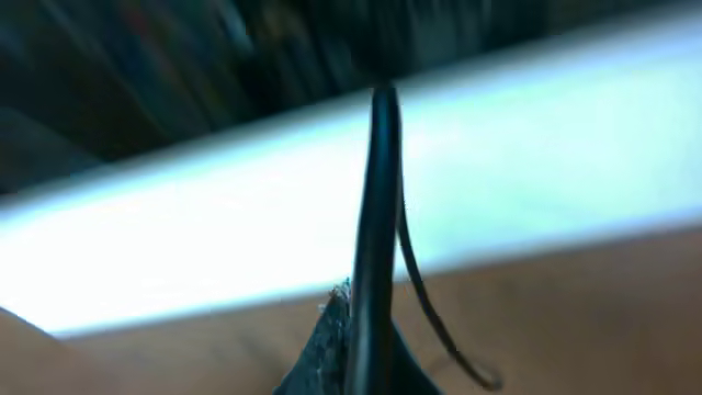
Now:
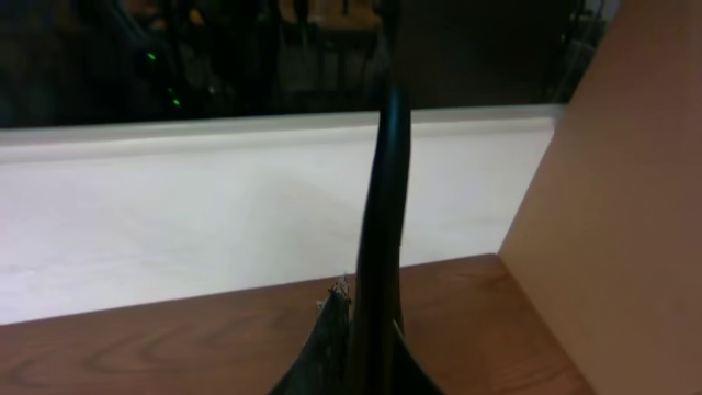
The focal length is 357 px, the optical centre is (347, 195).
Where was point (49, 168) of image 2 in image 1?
[245, 172]
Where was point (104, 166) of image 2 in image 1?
[284, 164]
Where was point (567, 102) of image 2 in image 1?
out of view
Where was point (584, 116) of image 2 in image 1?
out of view
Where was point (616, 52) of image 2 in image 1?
out of view
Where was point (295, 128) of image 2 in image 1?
[456, 95]
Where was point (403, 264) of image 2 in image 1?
[601, 237]
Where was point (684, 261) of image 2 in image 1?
out of view
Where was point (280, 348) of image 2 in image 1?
[461, 331]
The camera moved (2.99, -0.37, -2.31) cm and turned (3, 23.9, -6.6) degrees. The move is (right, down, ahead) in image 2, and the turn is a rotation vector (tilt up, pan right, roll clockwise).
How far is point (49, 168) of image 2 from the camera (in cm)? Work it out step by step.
Match in image 1: (245, 172)
Lens distortion: small
Without the rotation = (245, 172) rotated by (-3, -23.9, 6.6) degrees = (54, 163)
Parallax in x = 54 - 49 = 5 px, too small to triangulate
Depth: about 50.0 cm
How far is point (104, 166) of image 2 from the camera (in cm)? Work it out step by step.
Match in image 1: (284, 164)
Lens distortion: small
Without the rotation = (284, 164) rotated by (-3, -23.9, 6.6) degrees = (112, 161)
Parallax in x = 112 - 104 = 8 px, too small to triangulate
Depth: about 51.6 cm
